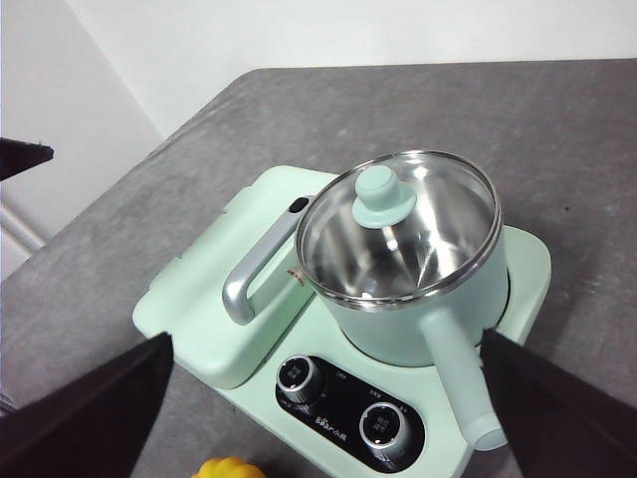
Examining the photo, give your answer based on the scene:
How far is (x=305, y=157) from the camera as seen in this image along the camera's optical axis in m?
0.736

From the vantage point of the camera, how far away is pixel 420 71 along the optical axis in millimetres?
804

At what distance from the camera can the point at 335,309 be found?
333 millimetres

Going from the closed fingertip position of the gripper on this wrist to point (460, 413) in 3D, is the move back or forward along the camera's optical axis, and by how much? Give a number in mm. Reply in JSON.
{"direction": "forward", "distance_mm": 131}

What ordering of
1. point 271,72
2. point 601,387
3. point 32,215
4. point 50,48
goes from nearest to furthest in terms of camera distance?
1. point 601,387
2. point 271,72
3. point 50,48
4. point 32,215

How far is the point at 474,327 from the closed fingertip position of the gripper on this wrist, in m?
0.235

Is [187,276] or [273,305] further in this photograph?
[187,276]

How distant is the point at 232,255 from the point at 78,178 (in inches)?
46.07

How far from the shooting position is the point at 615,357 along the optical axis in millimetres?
362

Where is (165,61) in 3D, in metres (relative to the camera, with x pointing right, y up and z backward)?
(-0.470, 0.516, -1.318)

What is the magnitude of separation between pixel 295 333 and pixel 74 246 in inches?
22.20

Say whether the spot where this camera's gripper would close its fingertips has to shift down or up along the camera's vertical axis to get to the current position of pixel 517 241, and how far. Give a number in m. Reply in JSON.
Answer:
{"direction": "up", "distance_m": 0.026}

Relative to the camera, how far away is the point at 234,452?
0.419 metres

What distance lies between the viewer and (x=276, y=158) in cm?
76.6

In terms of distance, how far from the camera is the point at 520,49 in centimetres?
70.3

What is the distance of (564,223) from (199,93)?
1151 millimetres

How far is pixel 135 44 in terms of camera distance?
135.2 centimetres

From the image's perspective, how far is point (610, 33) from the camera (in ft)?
2.003

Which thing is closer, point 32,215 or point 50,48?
point 50,48

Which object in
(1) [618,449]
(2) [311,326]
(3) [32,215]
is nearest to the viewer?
(1) [618,449]

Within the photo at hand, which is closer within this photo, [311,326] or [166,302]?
[311,326]

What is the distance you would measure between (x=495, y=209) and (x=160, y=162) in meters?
0.761

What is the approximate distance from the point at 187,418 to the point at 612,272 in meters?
0.435

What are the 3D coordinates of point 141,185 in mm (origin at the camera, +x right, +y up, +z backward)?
(-356, 100, -868)

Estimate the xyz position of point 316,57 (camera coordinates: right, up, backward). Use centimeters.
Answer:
(-2.3, 38.8, -96.9)

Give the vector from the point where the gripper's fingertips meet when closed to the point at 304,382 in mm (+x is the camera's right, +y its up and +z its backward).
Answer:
(-19, -86, -235)

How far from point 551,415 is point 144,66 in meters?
1.575
